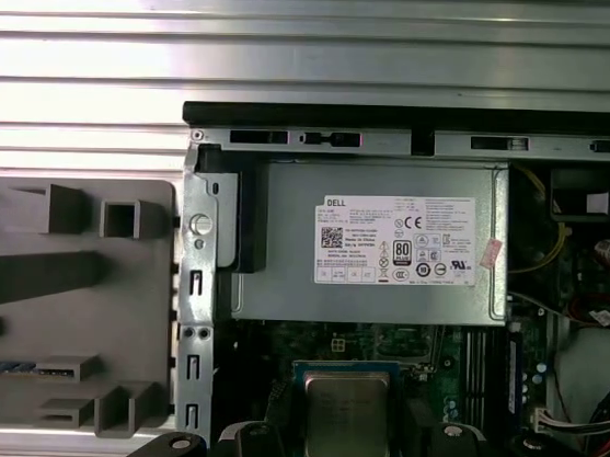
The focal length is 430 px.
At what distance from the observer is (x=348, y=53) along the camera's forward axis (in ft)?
1.223

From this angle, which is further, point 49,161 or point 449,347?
point 49,161

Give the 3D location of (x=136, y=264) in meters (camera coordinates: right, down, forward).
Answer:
(-0.142, 0.030, 0.370)

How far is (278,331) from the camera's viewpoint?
0.352 meters

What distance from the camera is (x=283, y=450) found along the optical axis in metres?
0.100

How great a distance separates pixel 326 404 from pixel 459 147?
12.8cm

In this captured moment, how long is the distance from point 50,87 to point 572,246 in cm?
46.4

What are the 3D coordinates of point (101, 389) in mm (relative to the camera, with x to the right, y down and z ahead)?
(-170, 135, 366)

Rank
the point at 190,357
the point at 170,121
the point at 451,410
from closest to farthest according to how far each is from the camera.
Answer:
1. the point at 190,357
2. the point at 451,410
3. the point at 170,121

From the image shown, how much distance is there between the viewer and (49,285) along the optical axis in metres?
0.309

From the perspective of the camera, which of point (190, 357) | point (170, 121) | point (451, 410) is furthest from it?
point (170, 121)

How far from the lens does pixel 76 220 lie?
0.362 meters

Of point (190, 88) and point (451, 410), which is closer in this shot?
point (451, 410)

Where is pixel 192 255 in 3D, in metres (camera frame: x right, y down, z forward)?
(-0.051, 0.012, 0.199)

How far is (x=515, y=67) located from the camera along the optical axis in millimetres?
365

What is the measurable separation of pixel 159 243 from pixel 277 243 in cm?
19.4

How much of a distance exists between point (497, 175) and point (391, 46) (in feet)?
0.698

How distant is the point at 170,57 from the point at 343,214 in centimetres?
26.1

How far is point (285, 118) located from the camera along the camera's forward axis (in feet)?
0.653

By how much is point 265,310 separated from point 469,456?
127mm

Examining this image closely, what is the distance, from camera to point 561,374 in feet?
1.148

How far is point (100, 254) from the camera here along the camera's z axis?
14.62 inches
